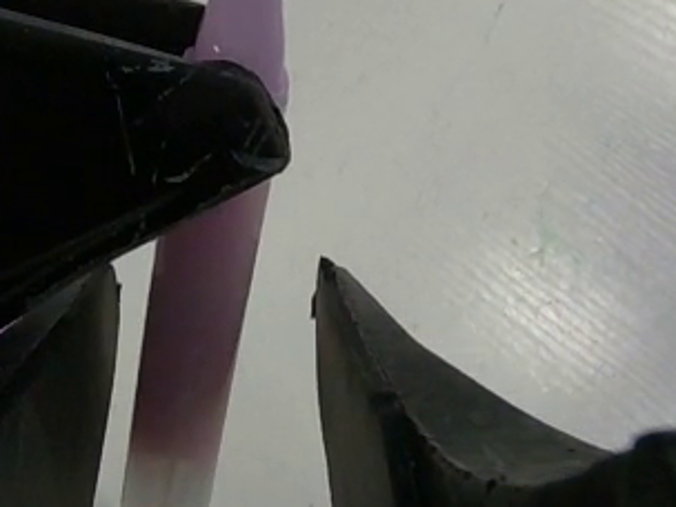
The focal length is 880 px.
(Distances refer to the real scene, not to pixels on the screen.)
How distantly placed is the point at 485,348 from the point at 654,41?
12.3 centimetres

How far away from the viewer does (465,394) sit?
9.3 cm

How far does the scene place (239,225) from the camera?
119 millimetres

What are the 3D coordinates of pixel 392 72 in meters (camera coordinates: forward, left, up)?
(0.371, -0.023, 0.077)

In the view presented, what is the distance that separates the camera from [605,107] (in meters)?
0.307

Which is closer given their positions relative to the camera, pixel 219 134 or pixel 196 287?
pixel 219 134

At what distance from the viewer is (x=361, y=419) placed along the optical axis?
9.4 cm

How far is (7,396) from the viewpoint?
8.7cm

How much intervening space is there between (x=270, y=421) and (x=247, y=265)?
11.77 inches

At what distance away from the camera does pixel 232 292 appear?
124mm

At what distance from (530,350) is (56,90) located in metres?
0.256

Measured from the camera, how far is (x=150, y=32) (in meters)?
0.120

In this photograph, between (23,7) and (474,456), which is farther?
(23,7)

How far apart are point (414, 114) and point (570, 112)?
7.0cm

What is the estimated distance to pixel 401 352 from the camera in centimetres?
10.5

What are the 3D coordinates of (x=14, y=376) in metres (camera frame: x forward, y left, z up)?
(0.093, 0.035, -0.013)

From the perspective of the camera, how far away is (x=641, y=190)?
0.975 ft

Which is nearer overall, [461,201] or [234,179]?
[234,179]

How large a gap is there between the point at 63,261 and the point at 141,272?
39.7 centimetres

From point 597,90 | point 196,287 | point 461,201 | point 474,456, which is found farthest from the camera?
point 461,201

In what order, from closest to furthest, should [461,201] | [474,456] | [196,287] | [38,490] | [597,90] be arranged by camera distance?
[474,456] < [38,490] < [196,287] < [597,90] < [461,201]

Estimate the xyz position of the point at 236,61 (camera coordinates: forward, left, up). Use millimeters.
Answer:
(106, 13, 24)

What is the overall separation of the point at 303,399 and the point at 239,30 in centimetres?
30.7
